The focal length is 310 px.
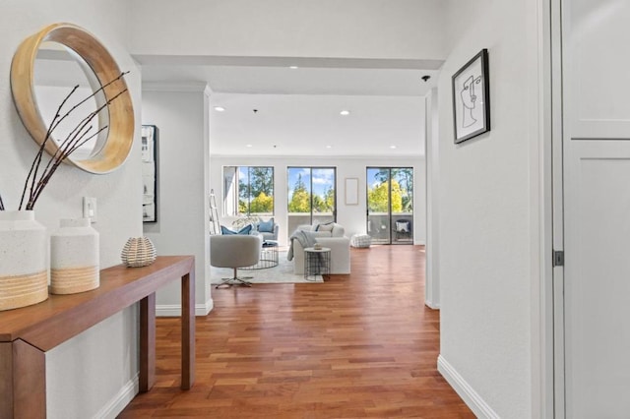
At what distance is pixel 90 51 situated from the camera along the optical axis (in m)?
1.53

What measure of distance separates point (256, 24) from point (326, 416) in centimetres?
237

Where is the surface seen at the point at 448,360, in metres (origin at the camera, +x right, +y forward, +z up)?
(0.88, 2.04, -0.99)

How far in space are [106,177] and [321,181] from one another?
7.80 meters

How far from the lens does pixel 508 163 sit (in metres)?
1.42

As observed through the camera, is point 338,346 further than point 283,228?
No

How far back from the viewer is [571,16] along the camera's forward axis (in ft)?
4.12

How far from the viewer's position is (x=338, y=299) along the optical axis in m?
3.87

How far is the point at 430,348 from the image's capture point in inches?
99.2

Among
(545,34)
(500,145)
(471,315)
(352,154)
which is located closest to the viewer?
(545,34)

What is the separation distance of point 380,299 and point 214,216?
549cm

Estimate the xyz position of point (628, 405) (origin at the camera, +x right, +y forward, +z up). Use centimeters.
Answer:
(136, 134, -85)

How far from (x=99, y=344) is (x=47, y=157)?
0.98 meters

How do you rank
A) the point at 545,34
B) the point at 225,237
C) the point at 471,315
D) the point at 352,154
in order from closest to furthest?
the point at 545,34
the point at 471,315
the point at 225,237
the point at 352,154

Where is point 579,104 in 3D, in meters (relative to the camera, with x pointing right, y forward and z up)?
(1.09, 1.27, 0.43)

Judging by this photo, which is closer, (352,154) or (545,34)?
(545,34)

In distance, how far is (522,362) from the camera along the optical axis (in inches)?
53.1

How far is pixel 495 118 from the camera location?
1.51 meters

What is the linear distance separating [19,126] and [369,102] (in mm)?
3776

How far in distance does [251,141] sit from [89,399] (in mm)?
5867

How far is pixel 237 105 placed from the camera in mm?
4352

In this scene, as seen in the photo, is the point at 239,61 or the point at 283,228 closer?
the point at 239,61

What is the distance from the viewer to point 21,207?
3.61 ft
